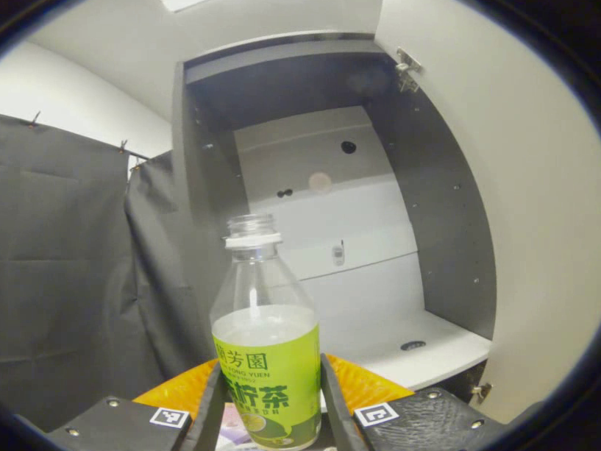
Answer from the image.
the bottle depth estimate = 93 millimetres
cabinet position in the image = (310, 210)
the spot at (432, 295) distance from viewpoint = 446 millimetres
